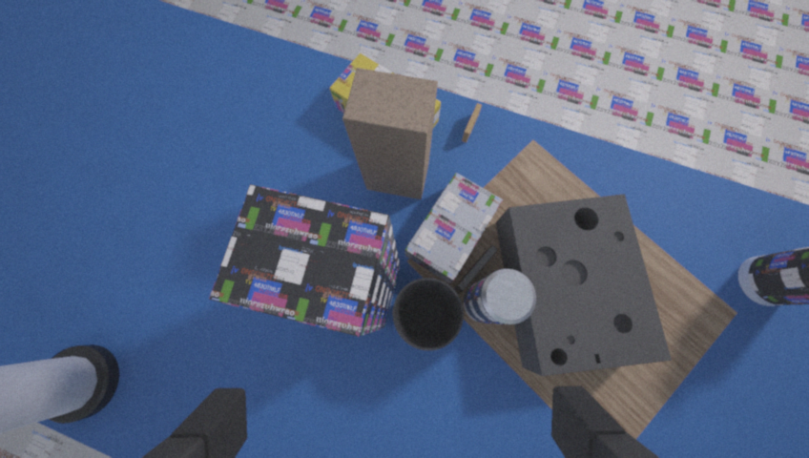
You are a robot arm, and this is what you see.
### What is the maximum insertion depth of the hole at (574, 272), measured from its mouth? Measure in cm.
about 0.6 centimeters

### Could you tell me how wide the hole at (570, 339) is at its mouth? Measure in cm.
about 1.0 centimeters

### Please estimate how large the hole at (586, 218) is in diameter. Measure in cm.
about 2.9 centimeters

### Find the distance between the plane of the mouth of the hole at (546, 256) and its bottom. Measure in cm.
about 0.7 centimeters

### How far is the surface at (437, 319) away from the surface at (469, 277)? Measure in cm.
about 7.9 centimeters

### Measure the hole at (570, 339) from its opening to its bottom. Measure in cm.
about 0.4 centimeters

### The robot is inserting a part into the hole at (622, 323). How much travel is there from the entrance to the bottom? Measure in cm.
about 1.2 centimeters

